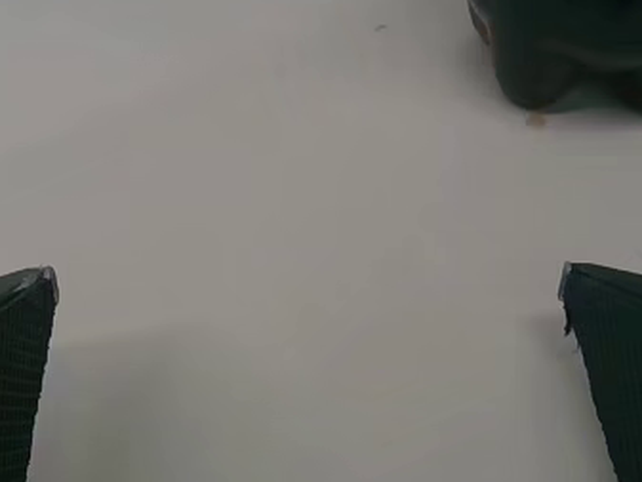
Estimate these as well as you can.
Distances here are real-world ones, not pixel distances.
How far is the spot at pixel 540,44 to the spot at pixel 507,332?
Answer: about 55 mm
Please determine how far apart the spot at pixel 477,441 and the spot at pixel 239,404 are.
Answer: about 36 mm
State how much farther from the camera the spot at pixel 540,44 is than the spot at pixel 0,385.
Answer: about 63 mm
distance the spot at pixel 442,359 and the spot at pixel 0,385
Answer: about 70 mm
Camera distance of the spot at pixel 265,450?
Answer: about 113 mm
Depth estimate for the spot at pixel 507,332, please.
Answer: about 126 mm
